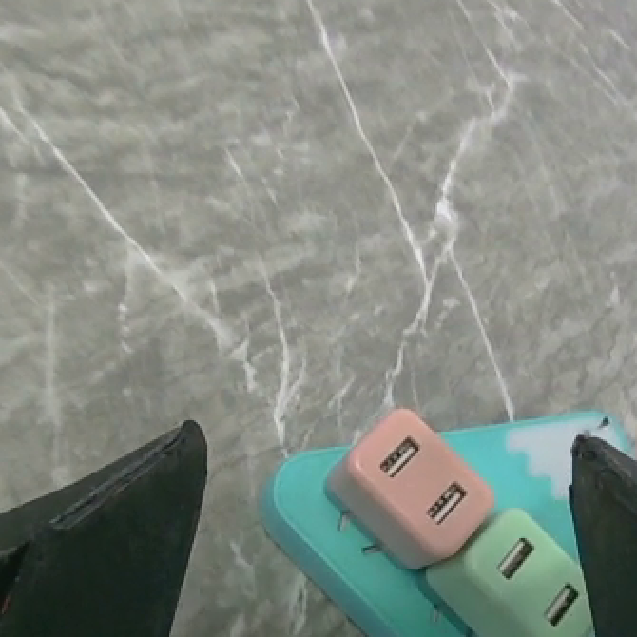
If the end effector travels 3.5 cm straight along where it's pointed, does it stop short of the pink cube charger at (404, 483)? no
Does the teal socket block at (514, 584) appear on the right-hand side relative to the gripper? yes
